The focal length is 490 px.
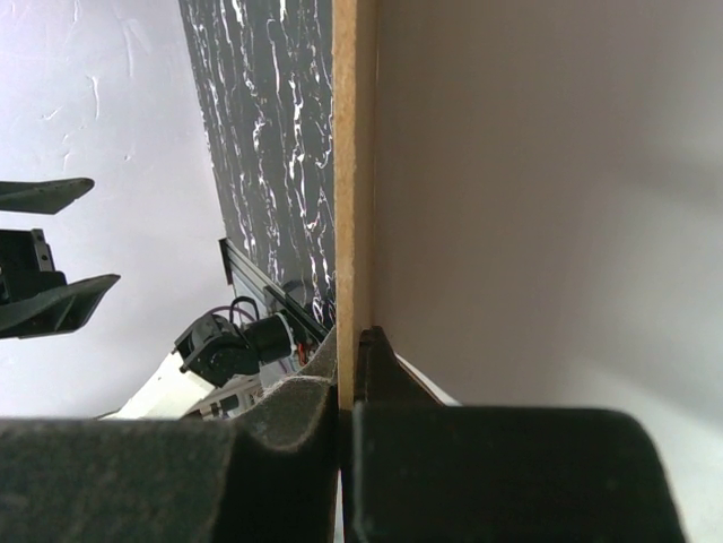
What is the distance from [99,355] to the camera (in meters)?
0.885

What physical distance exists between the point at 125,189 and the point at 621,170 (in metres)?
0.785

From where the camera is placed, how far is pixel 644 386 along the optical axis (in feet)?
0.744

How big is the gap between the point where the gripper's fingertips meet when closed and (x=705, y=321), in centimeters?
15.1

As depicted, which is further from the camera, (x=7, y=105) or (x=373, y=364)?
(x=7, y=105)

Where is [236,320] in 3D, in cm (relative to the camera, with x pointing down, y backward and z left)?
(8.0, -81.0, 20.3)

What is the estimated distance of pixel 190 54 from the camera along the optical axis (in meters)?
0.774

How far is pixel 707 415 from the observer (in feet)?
0.672

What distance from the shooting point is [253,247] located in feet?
2.513

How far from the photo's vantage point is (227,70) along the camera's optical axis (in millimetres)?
640

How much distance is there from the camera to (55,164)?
2.465 feet

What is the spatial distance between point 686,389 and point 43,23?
847 mm

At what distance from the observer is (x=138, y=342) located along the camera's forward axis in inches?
35.88

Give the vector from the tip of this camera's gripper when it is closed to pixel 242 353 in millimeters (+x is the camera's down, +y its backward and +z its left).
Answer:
(85, -480, 150)

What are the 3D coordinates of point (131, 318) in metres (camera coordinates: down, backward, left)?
(0.084, -0.890, 0.410)

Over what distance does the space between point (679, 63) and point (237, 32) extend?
50.9cm

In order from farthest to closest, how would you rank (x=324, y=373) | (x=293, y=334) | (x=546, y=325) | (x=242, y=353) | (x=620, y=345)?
1. (x=293, y=334)
2. (x=242, y=353)
3. (x=546, y=325)
4. (x=620, y=345)
5. (x=324, y=373)

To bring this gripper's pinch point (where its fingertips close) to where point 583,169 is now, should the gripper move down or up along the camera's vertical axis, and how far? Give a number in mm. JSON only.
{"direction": "up", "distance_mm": 67}

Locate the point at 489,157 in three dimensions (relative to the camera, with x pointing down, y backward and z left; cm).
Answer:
(-6.3, -27.1, -7.2)

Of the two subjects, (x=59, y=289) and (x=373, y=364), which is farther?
(x=59, y=289)

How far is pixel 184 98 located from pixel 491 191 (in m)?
0.682

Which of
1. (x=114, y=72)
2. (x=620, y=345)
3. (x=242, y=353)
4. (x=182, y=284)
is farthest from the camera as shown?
(x=182, y=284)

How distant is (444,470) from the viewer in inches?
1.22

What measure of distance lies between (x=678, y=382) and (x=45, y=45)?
839mm

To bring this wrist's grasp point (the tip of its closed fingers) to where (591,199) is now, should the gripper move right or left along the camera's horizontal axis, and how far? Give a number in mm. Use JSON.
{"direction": "right", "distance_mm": 109}

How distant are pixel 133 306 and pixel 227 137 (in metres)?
0.370
